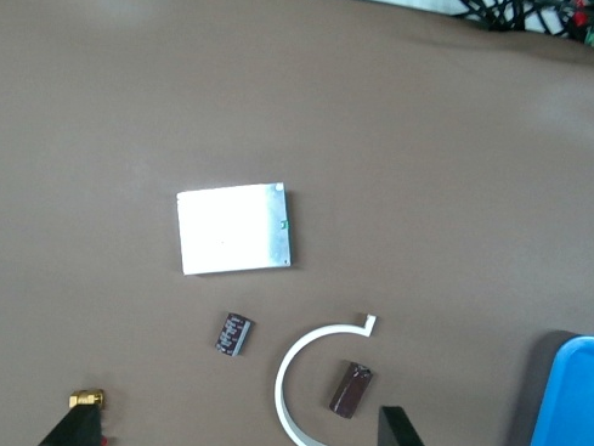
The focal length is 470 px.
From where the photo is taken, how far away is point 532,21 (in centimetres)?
59.9

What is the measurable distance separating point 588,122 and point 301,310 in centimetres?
40.9

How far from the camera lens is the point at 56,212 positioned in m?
0.609

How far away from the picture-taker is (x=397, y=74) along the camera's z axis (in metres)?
0.601

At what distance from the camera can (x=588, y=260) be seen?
22.54 inches

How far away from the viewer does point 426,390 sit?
0.570 m

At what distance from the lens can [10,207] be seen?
61.2cm

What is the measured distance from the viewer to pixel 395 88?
0.600 m

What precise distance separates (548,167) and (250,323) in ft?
1.336

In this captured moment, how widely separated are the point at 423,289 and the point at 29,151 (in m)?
0.545

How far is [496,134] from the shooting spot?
58.9cm

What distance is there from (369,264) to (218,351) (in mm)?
221

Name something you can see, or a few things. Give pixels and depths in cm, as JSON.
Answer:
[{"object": "dark capacitor", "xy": [233, 332], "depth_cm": 55.9}, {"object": "brown capacitor", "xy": [350, 389], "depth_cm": 54.8}]

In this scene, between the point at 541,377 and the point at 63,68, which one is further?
the point at 63,68

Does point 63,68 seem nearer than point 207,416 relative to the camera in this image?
No

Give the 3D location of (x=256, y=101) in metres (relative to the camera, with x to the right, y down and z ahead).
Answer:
(-0.052, -0.154, 0.607)

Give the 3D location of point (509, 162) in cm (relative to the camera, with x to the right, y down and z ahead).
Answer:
(25.5, -7.2, 58.6)
